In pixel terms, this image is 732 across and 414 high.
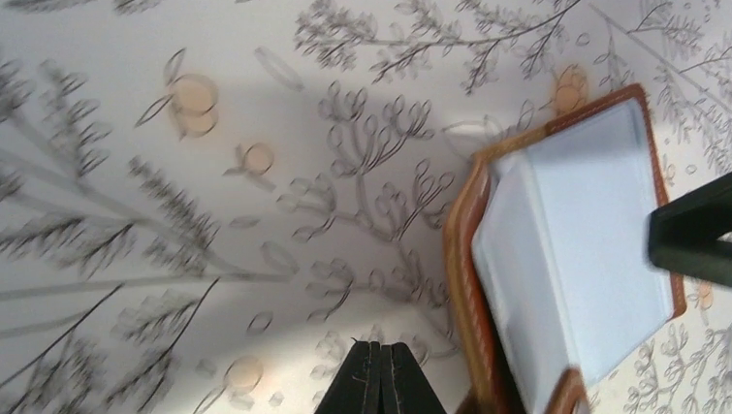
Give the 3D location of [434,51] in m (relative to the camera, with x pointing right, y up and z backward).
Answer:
(0.021, 0.046, -0.125)

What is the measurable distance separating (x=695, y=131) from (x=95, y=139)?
0.234 m

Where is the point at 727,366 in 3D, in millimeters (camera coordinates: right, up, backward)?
(195, -86, -219)

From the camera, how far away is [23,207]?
0.279ft

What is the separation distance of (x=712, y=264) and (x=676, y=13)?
137 millimetres

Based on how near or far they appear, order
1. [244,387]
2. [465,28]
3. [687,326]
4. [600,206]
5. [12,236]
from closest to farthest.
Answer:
1. [12,236]
2. [244,387]
3. [465,28]
4. [600,206]
5. [687,326]

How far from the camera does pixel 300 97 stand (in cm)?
10.9

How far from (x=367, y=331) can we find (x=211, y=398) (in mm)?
44

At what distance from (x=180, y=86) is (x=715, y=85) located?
0.231m

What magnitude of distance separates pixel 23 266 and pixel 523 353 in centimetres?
10.3

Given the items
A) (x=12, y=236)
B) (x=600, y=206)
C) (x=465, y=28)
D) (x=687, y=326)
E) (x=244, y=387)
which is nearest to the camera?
(x=12, y=236)

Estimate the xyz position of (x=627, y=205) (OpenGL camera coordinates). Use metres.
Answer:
(0.100, 0.001, -0.157)

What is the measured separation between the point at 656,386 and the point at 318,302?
0.177m

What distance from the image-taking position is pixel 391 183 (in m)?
0.122

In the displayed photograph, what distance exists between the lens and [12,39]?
0.083 m

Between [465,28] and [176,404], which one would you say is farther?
[465,28]

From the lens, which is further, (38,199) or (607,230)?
(607,230)

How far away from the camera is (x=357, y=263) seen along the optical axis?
0.119 meters

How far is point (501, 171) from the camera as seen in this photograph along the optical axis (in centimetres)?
12.4

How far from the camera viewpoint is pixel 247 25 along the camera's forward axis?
0.102m

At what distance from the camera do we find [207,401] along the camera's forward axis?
103 millimetres

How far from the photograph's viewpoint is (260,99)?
0.104 meters

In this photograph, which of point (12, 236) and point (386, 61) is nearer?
point (12, 236)
